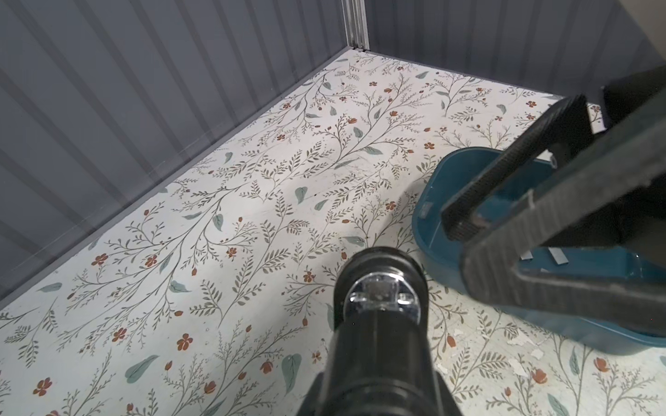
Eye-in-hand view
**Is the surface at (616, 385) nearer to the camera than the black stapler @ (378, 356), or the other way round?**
The black stapler @ (378, 356) sits closer.

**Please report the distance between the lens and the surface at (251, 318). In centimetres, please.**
Looks like 35.6 cm.

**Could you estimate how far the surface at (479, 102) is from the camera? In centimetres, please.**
Roughly 51.7 cm.

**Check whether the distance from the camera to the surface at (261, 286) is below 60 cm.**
yes

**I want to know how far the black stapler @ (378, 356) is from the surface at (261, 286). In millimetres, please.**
roughly 330 mm

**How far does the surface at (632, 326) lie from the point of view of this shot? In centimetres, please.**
It's about 7.2 cm away.

